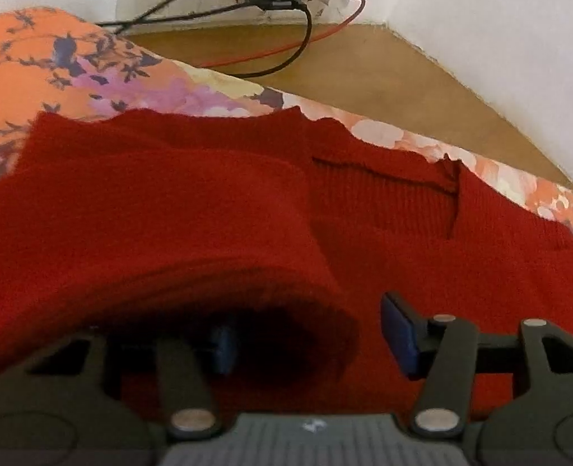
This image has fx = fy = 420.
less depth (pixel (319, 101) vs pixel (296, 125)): pixel (296, 125)
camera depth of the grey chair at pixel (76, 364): not in this picture
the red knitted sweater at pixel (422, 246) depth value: 0.263 m
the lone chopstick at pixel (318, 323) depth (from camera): lone chopstick not found
